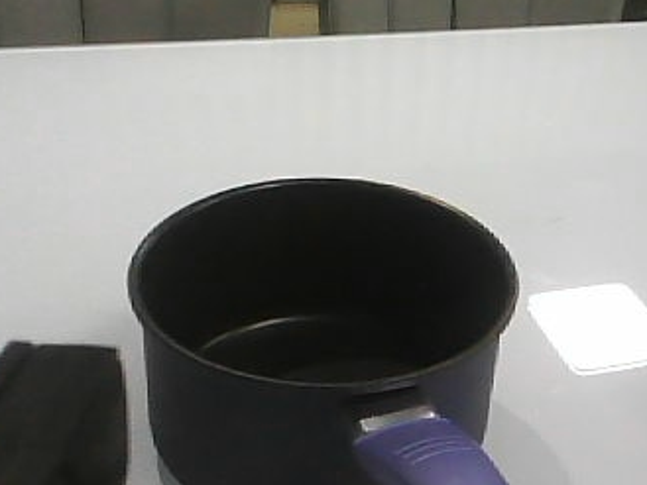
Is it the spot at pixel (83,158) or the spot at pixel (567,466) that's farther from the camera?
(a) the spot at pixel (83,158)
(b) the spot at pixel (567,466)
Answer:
(a) the spot at pixel (83,158)
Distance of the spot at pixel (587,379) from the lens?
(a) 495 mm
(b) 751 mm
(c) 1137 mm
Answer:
(a) 495 mm
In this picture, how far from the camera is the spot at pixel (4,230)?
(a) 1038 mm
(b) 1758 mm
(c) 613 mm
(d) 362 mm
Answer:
(c) 613 mm
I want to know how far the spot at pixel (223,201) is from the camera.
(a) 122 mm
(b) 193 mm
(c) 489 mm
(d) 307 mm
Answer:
(c) 489 mm
